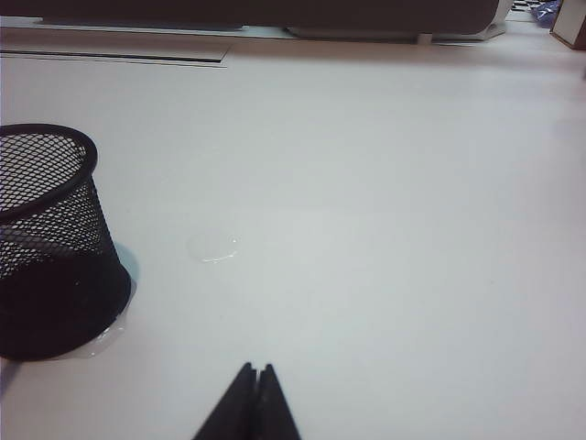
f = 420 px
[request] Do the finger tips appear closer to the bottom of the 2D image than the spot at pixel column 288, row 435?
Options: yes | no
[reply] no
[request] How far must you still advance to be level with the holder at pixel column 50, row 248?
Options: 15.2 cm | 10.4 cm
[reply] 10.4 cm
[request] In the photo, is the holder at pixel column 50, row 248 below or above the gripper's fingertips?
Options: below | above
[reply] above
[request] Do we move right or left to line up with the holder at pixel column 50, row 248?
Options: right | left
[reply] left
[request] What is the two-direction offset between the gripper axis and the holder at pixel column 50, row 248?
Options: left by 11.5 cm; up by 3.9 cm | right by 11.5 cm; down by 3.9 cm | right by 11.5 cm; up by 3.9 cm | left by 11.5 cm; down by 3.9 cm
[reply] left by 11.5 cm; down by 3.9 cm
